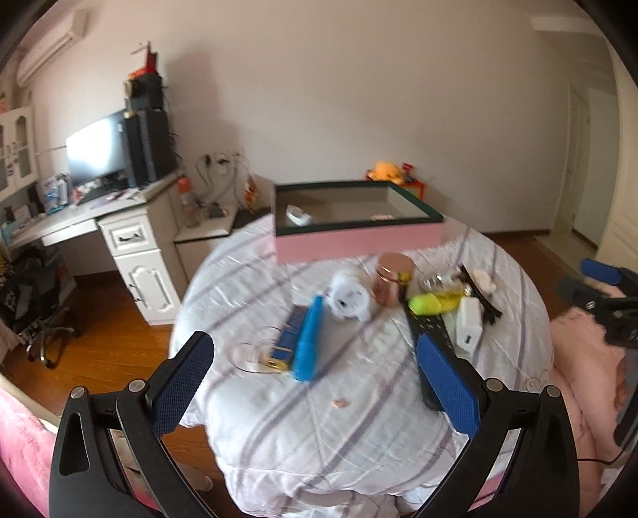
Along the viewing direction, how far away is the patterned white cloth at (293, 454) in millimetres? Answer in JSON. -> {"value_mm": 147}
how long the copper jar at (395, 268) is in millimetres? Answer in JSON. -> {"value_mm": 65}
